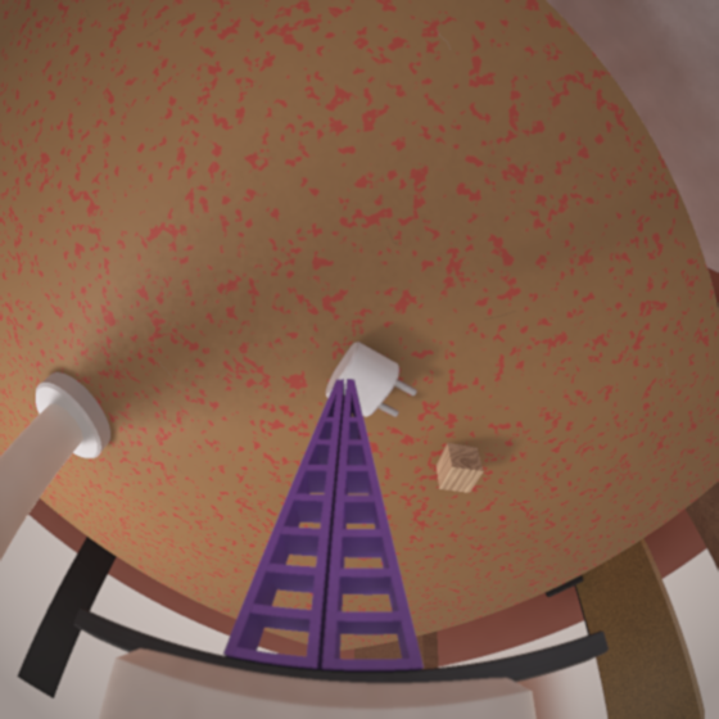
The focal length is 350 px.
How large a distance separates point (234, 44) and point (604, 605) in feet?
7.390

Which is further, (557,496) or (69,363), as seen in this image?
(557,496)

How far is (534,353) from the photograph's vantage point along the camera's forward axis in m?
0.200

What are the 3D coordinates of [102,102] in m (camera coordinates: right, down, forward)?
(-0.158, -0.158, 0.131)

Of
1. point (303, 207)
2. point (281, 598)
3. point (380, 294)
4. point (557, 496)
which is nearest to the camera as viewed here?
point (303, 207)

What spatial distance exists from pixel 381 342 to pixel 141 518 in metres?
0.373

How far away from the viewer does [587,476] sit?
0.255 metres

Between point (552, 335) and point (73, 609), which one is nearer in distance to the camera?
point (552, 335)

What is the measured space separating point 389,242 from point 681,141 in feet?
1.861

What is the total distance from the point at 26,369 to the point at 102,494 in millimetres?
183

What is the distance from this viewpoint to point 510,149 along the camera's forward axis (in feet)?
0.471

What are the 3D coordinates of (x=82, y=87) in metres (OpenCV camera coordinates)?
(-0.177, -0.174, 0.124)

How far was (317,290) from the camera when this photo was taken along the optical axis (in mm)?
190

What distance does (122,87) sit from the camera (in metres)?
0.128

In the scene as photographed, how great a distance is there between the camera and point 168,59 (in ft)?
0.402

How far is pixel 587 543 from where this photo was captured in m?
0.316

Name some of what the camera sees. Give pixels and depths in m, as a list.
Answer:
- plug (370, 378): 0.187 m
- cube (459, 467): 0.219 m

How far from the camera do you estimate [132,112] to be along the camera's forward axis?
13.7 cm
